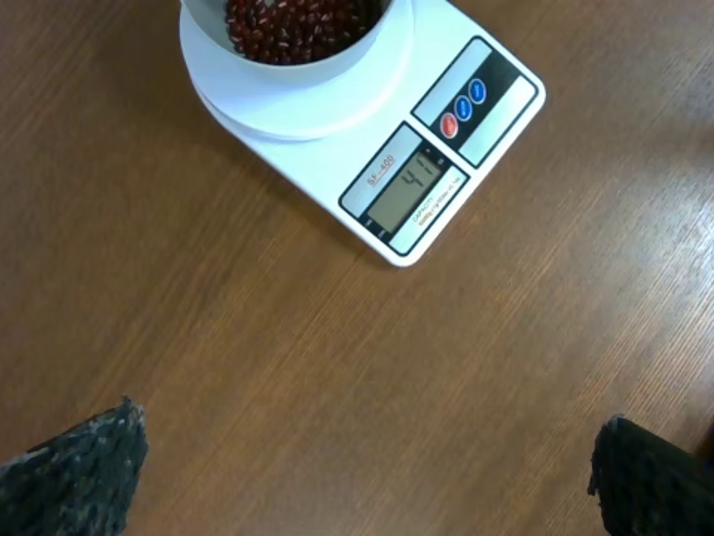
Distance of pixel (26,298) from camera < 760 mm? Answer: Yes.
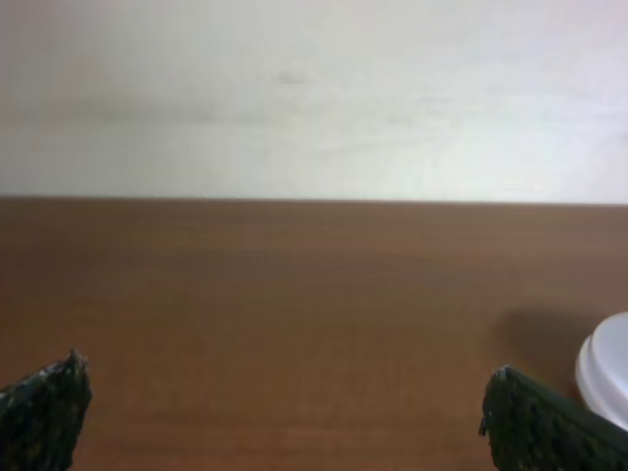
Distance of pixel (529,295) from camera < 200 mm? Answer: No.
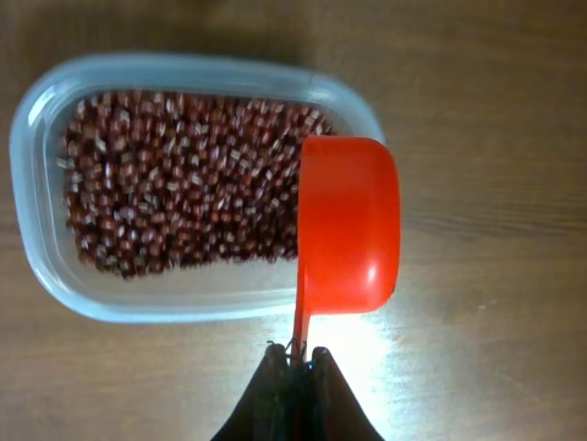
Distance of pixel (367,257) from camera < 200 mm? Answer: Yes.
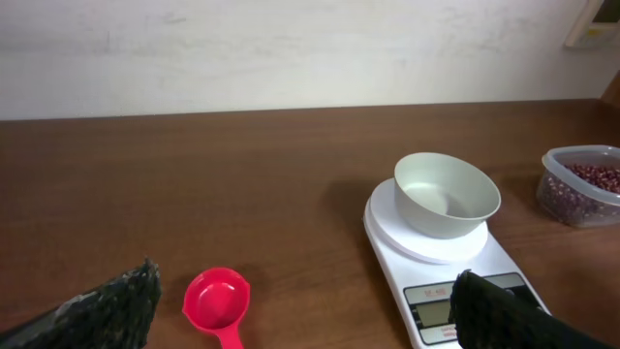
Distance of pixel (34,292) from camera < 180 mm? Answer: No.
